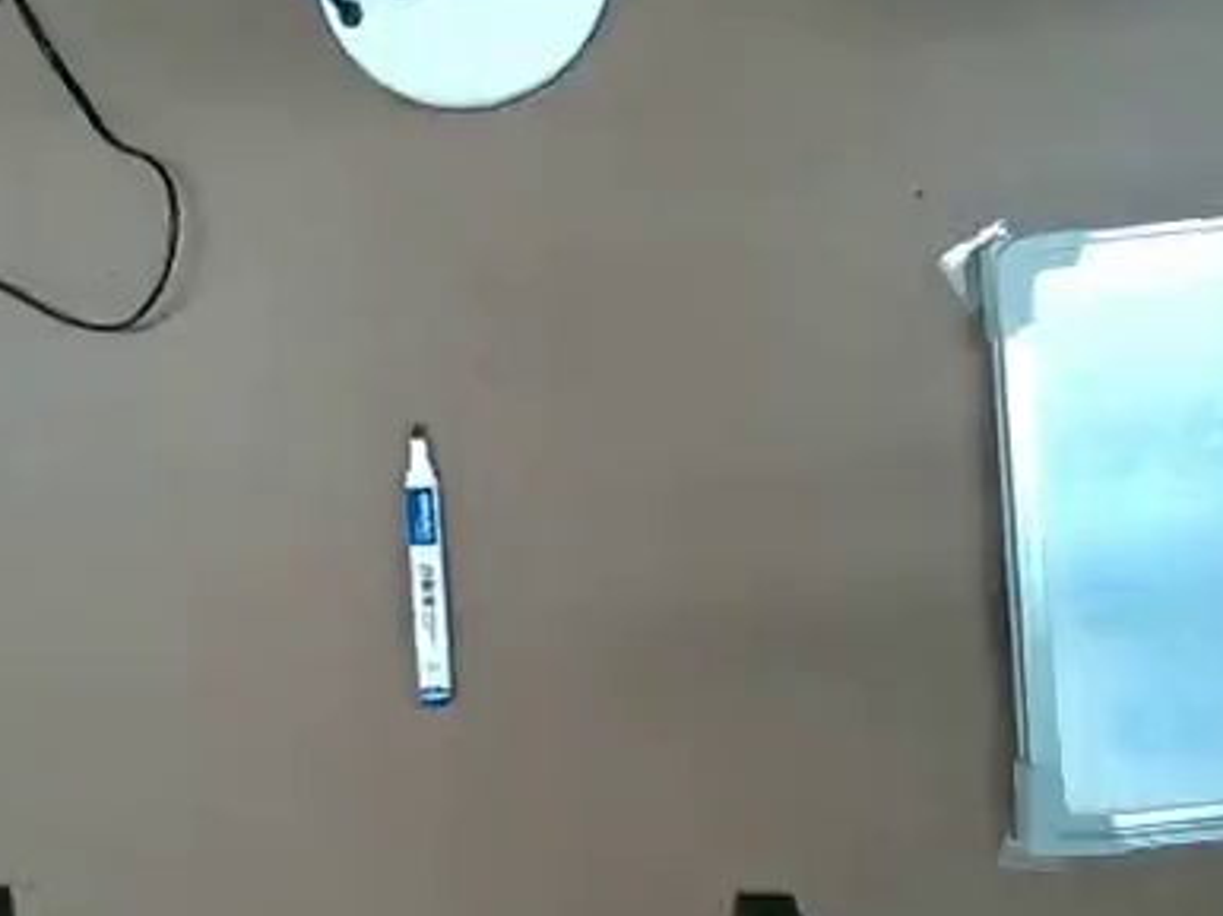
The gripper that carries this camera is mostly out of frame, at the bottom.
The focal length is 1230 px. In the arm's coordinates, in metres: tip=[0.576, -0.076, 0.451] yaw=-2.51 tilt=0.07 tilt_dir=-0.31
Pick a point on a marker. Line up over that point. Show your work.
Marker: pixel (429, 565)
Where the gripper would land: (481, 548)
Error right in the picture ≈ -0.025 m
Error up in the picture ≈ -0.008 m
Picture right, in the arm's axes = (cos(yaw), sin(yaw)) = (cos(-2.51), sin(-2.51)) = (-0.807, -0.590)
Picture up, in the arm's axes = (-sin(yaw), cos(yaw)) = (0.590, -0.807)
Move = error right × picture right + error up × picture up = -0.025 × (-0.807, -0.590) + (-0.008) × (0.590, -0.807) = (0.015, 0.021) m
Goal = tip + move = (0.576, -0.076) + (0.015, 0.021) = (0.591, -0.055) m
Distance to move = √(0.015² + 0.021²) = 0.026 m
Lined up already (within 0.02 m)? 0.026 ≥ 0.02, so no
